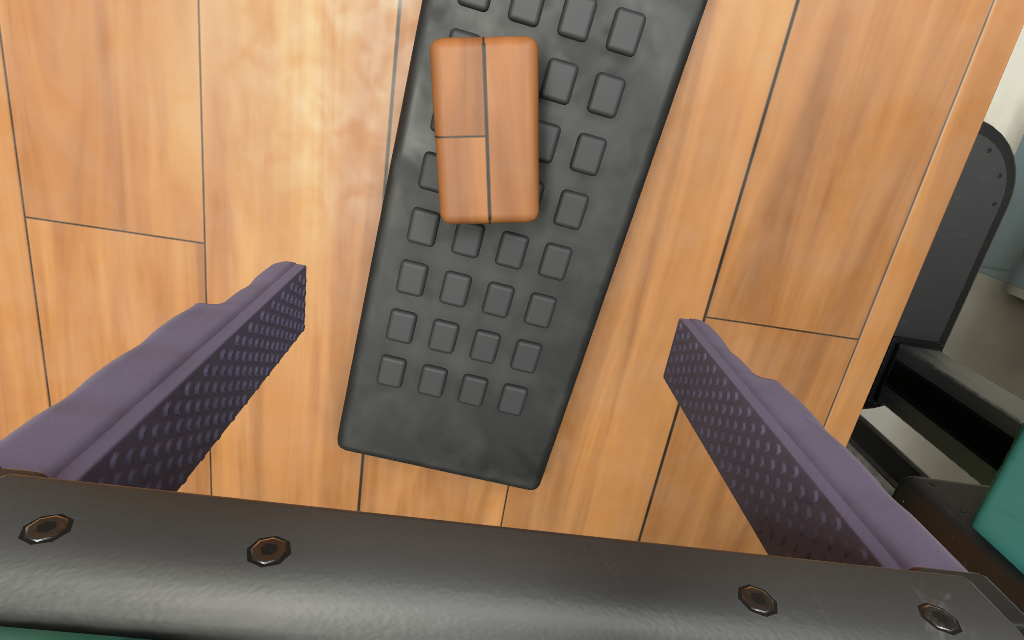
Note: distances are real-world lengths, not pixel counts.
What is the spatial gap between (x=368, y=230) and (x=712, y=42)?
29.7 centimetres

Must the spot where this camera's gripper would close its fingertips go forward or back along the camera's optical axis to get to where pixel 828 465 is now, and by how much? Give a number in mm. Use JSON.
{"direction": "back", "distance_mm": 82}

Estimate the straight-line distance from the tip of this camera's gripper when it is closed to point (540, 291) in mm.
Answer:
268

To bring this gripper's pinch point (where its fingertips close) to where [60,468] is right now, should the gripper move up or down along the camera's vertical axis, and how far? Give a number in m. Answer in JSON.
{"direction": "down", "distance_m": 0.021}

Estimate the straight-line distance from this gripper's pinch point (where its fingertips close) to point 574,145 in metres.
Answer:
0.264

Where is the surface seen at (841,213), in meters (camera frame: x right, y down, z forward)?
(0.267, -0.086, 0.480)

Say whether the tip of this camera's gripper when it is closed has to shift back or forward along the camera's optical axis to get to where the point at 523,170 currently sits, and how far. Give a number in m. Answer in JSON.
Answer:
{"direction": "forward", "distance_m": 0.192}

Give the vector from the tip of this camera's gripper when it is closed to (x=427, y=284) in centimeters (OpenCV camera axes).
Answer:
(-6.0, -2.9, 26.1)

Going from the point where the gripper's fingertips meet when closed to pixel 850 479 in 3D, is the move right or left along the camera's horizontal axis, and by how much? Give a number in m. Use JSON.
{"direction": "right", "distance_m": 0.077}

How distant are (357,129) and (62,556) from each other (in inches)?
16.90

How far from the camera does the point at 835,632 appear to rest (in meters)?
0.070

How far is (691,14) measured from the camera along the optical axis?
1.323 ft

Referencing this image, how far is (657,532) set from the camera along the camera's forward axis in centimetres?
59.2

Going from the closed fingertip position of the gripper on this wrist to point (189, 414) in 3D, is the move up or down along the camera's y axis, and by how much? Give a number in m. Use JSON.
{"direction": "down", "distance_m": 0.019}

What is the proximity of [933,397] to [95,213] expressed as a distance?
47.46 inches

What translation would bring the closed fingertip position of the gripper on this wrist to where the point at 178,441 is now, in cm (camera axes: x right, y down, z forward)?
(-6.1, 2.3, -8.8)

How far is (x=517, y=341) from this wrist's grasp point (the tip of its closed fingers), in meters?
0.279

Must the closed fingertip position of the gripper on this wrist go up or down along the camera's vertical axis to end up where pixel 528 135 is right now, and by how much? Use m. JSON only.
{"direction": "up", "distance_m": 0.123}

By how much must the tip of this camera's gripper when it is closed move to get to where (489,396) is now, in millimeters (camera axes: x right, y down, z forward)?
(-13, 64, 298)

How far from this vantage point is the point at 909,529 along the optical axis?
0.110 meters
